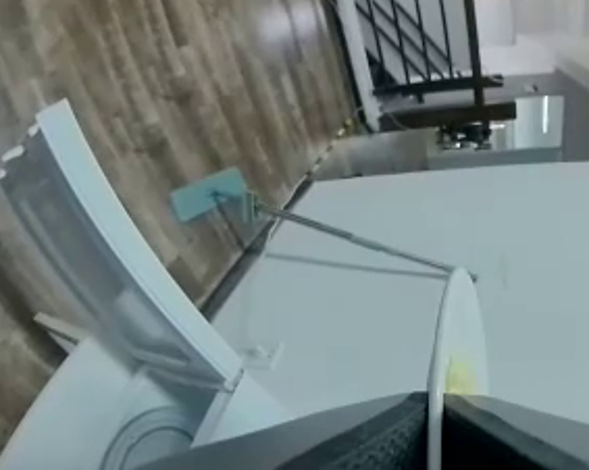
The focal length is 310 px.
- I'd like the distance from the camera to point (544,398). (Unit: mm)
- 425 mm
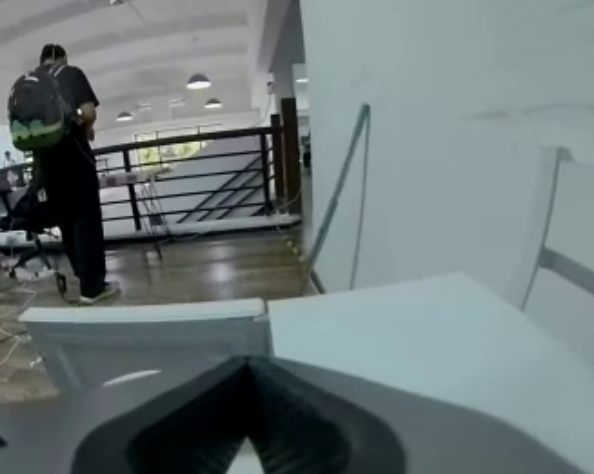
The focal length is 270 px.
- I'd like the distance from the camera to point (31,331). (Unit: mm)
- 260 mm
